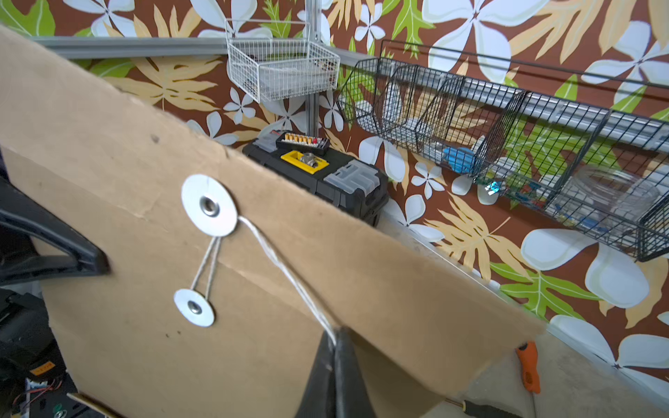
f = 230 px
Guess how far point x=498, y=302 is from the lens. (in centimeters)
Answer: approx. 7.2 cm
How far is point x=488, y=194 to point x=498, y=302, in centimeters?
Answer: approx. 56.8 cm
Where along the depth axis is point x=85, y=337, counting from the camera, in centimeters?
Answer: approx. 17.5 cm
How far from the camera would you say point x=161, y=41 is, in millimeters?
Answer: approx. 503 mm
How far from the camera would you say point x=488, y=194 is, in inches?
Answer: approx. 21.5 in
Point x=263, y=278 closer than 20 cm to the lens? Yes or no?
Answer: yes
